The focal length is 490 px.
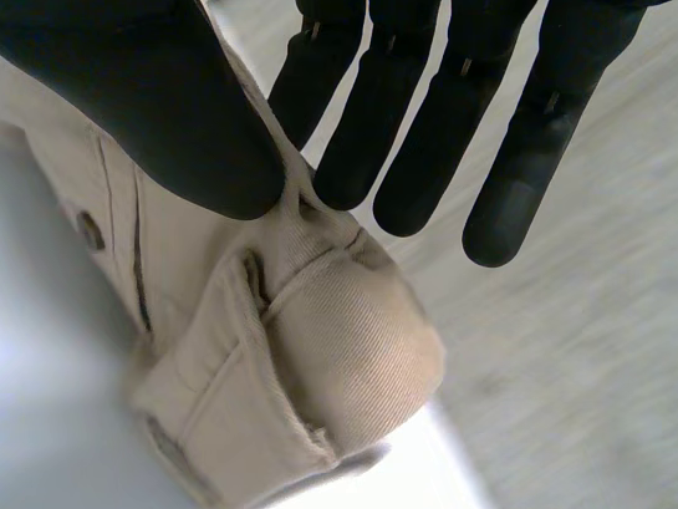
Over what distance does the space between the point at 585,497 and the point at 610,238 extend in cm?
27.4

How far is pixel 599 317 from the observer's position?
522 millimetres

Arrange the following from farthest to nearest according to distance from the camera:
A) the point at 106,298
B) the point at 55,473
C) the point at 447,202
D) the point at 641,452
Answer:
the point at 447,202, the point at 641,452, the point at 106,298, the point at 55,473

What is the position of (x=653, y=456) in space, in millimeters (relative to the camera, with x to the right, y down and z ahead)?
(313, 200, 484)

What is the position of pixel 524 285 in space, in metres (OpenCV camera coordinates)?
(0.213, 0.036, 0.563)

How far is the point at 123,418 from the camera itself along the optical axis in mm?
243

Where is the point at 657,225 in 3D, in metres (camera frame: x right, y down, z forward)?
(0.336, -0.030, 0.512)

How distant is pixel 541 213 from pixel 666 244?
0.417ft

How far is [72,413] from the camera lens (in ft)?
0.74

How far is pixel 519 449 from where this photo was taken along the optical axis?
544 millimetres

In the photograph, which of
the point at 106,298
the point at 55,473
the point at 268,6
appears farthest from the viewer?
the point at 268,6

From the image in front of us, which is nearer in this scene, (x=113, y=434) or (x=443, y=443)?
(x=113, y=434)

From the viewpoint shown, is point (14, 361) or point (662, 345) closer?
point (14, 361)

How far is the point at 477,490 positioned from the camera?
55.2 centimetres

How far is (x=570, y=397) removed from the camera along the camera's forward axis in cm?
52.6

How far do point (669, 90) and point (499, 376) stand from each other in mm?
365

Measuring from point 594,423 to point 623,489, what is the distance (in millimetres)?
66

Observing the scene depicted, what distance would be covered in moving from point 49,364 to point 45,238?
7.1cm

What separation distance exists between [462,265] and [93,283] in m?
0.44

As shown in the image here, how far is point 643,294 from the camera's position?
50.7 cm

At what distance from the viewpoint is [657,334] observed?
49.6cm

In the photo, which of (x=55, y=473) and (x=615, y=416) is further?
(x=615, y=416)

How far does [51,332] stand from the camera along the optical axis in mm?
238
